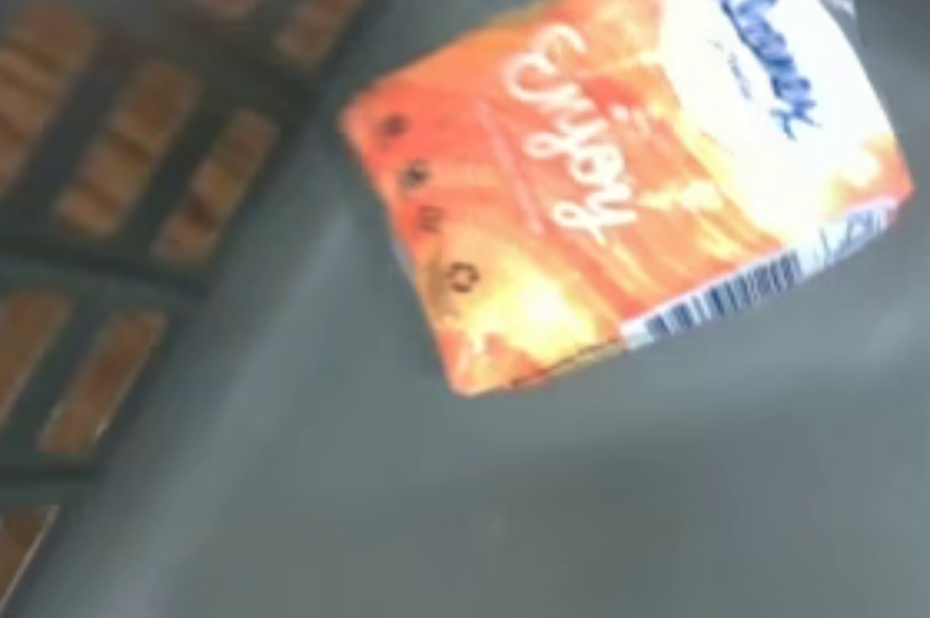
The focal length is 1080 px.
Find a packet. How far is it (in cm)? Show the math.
Location: (629, 157)
Edges: (409, 268), (856, 48)
Apparent span = sqrt((856 - 409)**2 + (268 - 48)**2) = 498 px
Real span ~ 7.5 cm
Distance = focal length * real span / apparent span = 1080 * 7.5 / 498 = 16.3 cm
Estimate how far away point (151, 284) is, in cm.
17.0
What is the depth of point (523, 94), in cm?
16.4
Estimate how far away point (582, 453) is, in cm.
18.3
